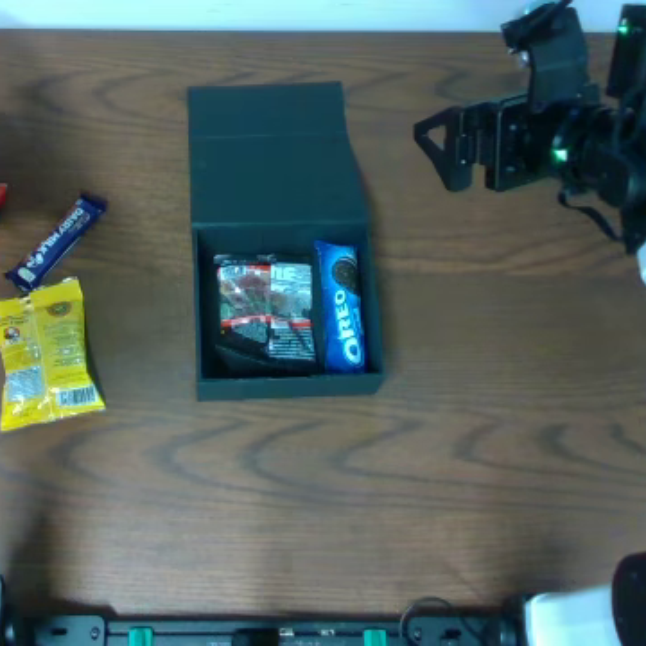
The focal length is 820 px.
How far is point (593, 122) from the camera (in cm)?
57.2
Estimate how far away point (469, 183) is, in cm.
64.7
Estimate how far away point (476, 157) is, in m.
0.632
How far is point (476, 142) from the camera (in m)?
0.627
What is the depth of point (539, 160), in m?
0.610
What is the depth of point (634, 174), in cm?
48.2
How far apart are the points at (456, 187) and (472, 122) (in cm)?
5.1
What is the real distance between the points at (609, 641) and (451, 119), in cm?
38.3
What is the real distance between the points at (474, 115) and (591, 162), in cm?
9.4
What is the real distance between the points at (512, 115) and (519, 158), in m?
0.036
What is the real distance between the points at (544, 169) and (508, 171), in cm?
2.6
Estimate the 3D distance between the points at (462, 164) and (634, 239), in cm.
16.1
